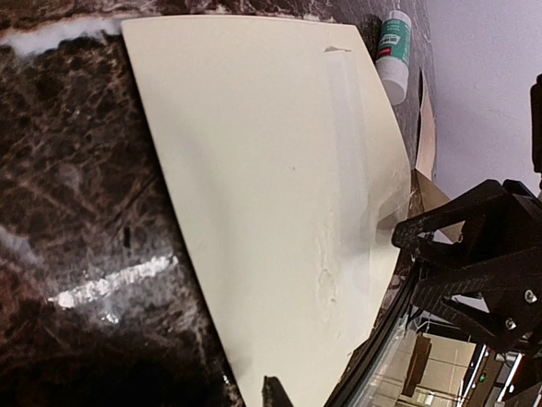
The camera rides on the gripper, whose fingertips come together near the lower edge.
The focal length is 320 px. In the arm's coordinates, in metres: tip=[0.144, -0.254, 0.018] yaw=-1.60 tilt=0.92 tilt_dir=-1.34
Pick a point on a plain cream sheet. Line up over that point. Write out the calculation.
Plain cream sheet: at (275, 129)
Spot straight below the gripper: (224, 379)
Error right in the image ≈ 0.026 m
Error up in the image ≈ 0.081 m
Image right, in the arm's axes = (cos(yaw), sin(yaw)) = (cos(-1.60), sin(-1.60)) = (-0.029, -1.000)
Image up, in the arm's axes = (-sin(yaw), cos(yaw)) = (1.000, -0.029)
Move = error right × image right + error up × image up = 0.026 × (-0.029, -1.000) + 0.081 × (1.000, -0.029) = (0.080, -0.028) m
New position = tip + move = (0.144, -0.254) + (0.080, -0.028) = (0.224, -0.282) m
Distance to move = √(0.080² + (-0.028)²) = 0.085 m
Lined up before the move (within 0.02 m)? 0.085 ≥ 0.02, so no
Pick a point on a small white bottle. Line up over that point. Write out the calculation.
Small white bottle: at (395, 37)
Spot straight below the gripper: (224, 379)
Error right in the image ≈ 0.160 m
Error up in the image ≈ 0.159 m
Image right, in the arm's axes = (cos(yaw), sin(yaw)) = (cos(-1.60), sin(-1.60)) = (-0.029, -1.000)
Image up, in the arm's axes = (-sin(yaw), cos(yaw)) = (1.000, -0.029)
Move = error right × image right + error up × image up = 0.160 × (-0.029, -1.000) + 0.159 × (1.000, -0.029) = (0.154, -0.165) m
New position = tip + move = (0.144, -0.254) + (0.154, -0.165) = (0.298, -0.419) m
Distance to move = √(0.154² + (-0.165)²) = 0.226 m
Lined up before the move (within 0.02 m)? 0.226 ≥ 0.02, so no
